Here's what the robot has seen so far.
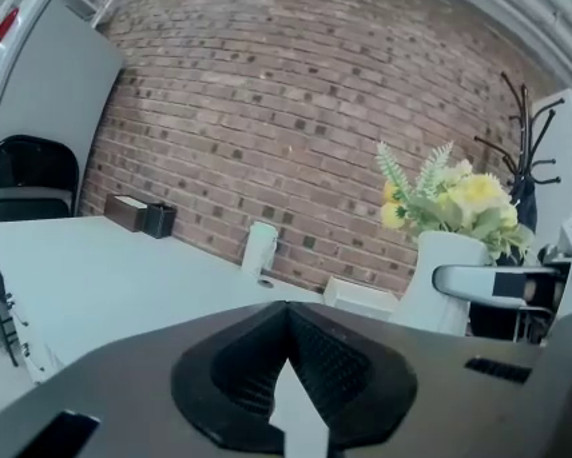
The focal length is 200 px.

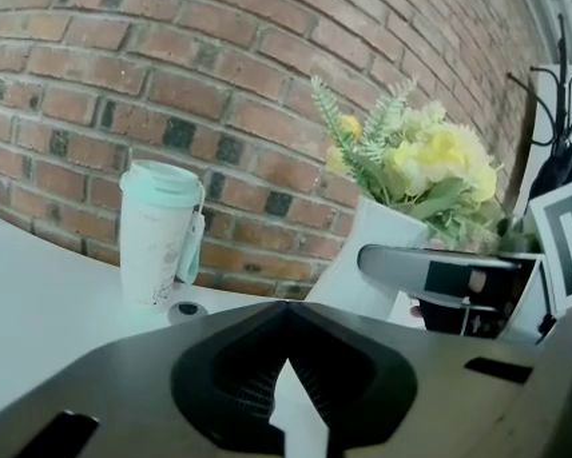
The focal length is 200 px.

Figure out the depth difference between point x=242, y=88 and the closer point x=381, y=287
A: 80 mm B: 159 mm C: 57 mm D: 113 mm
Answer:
A
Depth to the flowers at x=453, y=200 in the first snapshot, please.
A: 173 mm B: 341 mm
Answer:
A
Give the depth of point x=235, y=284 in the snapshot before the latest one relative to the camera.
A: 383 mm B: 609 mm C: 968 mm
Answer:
B
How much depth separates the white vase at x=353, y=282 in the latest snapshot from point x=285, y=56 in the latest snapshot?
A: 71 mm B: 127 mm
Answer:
A
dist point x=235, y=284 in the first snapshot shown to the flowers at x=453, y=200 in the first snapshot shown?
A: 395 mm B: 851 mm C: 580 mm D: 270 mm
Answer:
C
